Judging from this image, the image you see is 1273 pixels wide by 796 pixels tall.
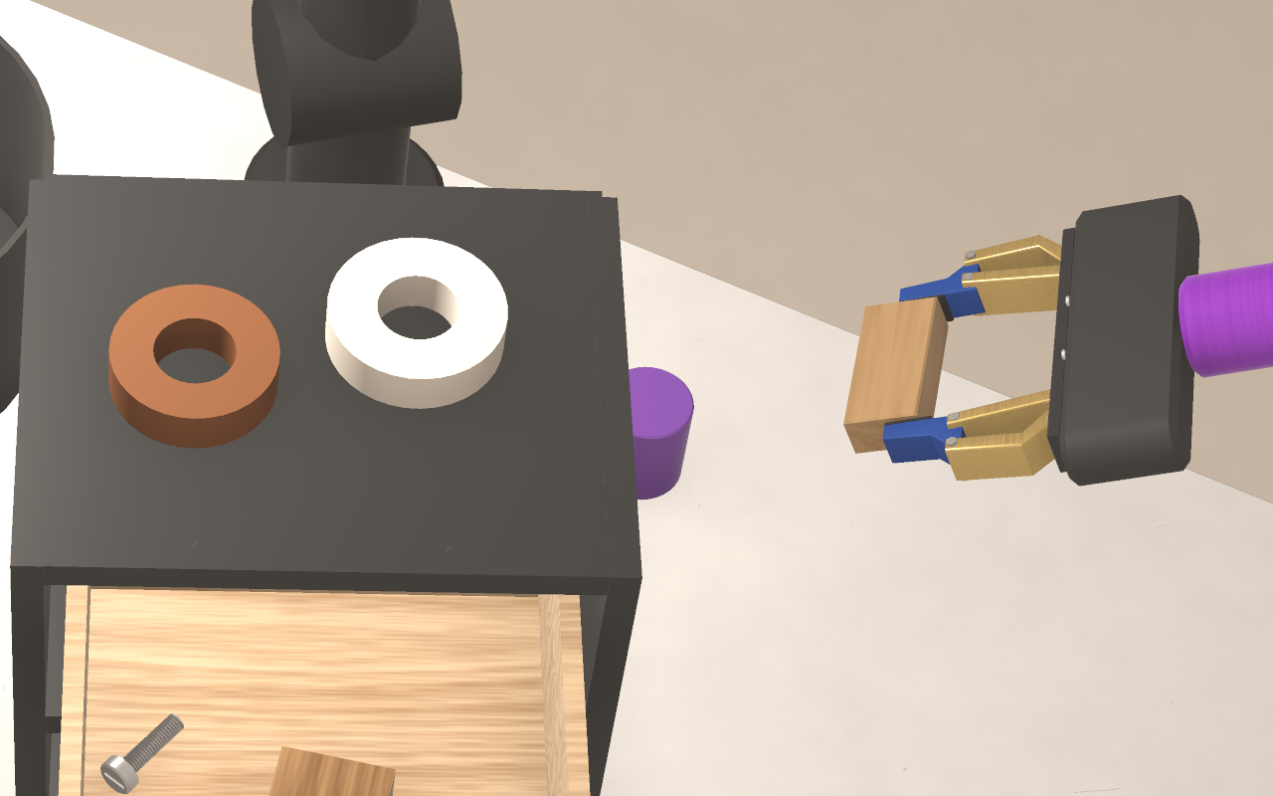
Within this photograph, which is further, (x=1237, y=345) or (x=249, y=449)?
(x=1237, y=345)

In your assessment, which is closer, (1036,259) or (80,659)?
(80,659)

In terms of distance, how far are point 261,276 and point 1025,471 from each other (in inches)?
13.46

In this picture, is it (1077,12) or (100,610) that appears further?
(1077,12)

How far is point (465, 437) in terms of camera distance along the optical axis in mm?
1561

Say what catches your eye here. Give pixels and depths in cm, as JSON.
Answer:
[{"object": "block", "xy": [895, 368], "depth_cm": 175.5}]

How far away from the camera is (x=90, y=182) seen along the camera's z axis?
63.71 inches

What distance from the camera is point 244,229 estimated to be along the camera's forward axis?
161.2 centimetres

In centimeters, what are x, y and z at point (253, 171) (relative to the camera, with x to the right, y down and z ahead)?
(-17.9, -10.6, 187.3)

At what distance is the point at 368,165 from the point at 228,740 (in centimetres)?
34.0

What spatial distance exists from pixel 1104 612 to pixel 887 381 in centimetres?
16.0

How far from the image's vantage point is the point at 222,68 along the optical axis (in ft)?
9.439

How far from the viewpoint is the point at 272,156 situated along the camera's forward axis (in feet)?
6.166

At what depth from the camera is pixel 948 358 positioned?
9.147ft

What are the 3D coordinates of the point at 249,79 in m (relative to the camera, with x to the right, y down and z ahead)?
(-0.278, -0.229, 2.874)

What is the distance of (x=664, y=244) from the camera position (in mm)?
2823

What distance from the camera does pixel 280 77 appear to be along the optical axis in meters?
1.772

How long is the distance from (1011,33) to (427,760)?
150.1cm
